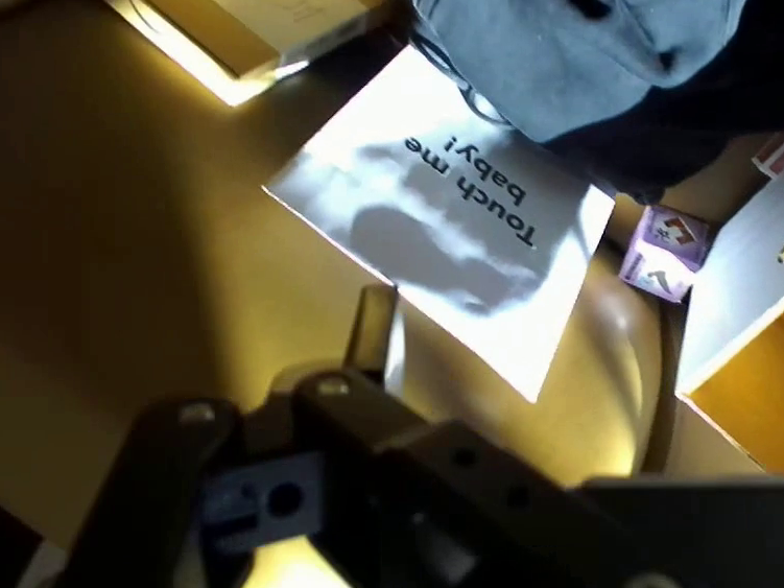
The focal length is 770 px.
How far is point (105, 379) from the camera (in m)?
0.436
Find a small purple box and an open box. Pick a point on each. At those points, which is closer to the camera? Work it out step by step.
Small purple box: pixel (666, 255), depth ≈ 73.9 cm
Open box: pixel (759, 274), depth ≈ 59.2 cm
Depths: 59.2 < 73.9
Closer: open box
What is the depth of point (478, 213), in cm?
59.9
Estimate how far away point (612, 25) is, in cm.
53.3
